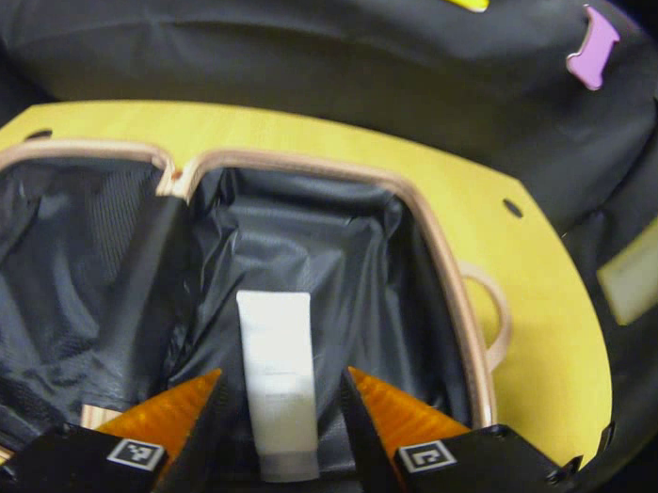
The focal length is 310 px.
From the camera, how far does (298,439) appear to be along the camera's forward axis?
14.6 cm

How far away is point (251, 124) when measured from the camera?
414mm

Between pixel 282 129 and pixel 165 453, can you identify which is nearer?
pixel 165 453

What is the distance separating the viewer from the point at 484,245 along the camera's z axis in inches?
15.45

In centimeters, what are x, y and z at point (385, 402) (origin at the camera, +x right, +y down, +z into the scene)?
(2.6, 7.4, 10.9)

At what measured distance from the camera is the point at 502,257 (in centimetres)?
38.9

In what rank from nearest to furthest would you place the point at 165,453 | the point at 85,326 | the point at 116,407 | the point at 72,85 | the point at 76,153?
1. the point at 165,453
2. the point at 116,407
3. the point at 85,326
4. the point at 76,153
5. the point at 72,85

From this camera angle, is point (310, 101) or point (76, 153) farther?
point (310, 101)

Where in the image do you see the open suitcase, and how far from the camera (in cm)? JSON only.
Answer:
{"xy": [437, 238], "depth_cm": 24.0}

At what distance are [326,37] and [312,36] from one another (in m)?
0.02

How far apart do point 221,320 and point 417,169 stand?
15.83 inches

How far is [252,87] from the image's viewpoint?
39.4 centimetres

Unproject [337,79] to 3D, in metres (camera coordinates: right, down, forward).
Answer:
(0.021, -0.296, 0.399)

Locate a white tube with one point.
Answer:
[277,379]

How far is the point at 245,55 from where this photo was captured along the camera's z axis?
345 millimetres

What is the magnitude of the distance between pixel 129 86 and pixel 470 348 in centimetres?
58.7

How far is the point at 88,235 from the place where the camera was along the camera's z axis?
0.546 ft

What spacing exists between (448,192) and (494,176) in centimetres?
21.4

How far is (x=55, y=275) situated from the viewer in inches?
5.54
